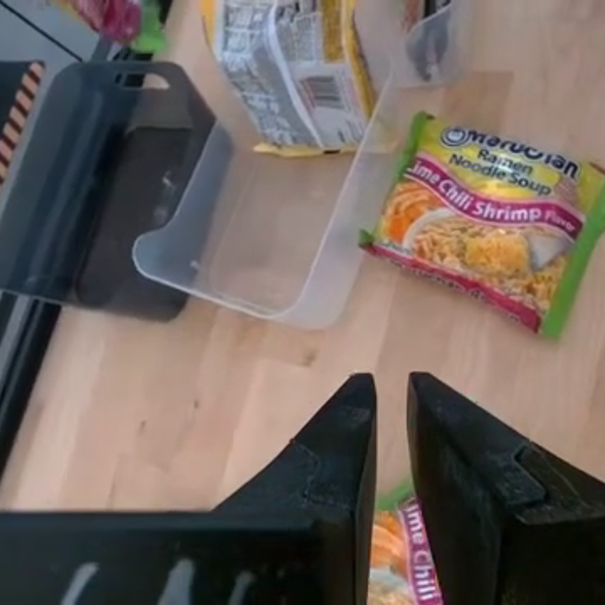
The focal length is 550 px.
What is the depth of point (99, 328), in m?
0.468
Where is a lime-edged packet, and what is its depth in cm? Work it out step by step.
Pixel: (496, 222)
Endpoints: (399, 165), (589, 258)
Span in the image = sqrt((589 - 399)**2 + (258 - 165)**2) = 212 px
Actual span ~ 14.2 cm
Distance from the camera = focal length * actual span / span in the image = 550 * 14.2 / 212 = 36.8 cm
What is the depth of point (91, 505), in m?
0.427
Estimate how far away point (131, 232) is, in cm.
48.0
